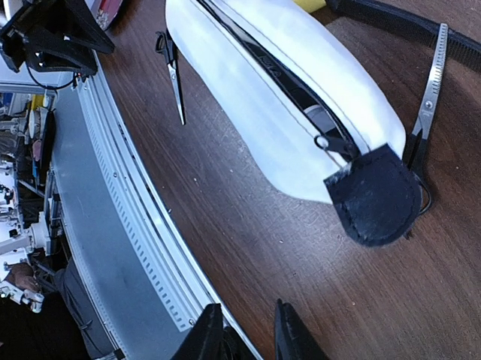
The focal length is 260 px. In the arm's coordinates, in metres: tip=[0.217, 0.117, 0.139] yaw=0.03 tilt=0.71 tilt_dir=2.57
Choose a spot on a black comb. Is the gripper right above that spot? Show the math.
Black comb: at (398, 22)
Where the gripper would land: (339, 237)
Gap right in the picture ~ 0.063 m
Gap up in the picture ~ 0.174 m
Picture right, in the arm's axes = (cos(yaw), sin(yaw)) = (cos(0.03), sin(0.03)) = (1.000, 0.030)
Picture up, in the arm's axes = (-sin(yaw), cos(yaw)) = (-0.030, 1.000)
Move = gap right * picture right + gap up * picture up = 0.063 * (1.000, 0.030) + 0.174 * (-0.030, 1.000) = (0.058, 0.176) m
Target = tip + move = (0.217, 0.117) + (0.058, 0.176) = (0.275, 0.293) m
Distance to move = sqrt(0.058**2 + 0.176**2) = 0.185 m
Lined up (within 0.02 m)? 0.185 >= 0.02, so no
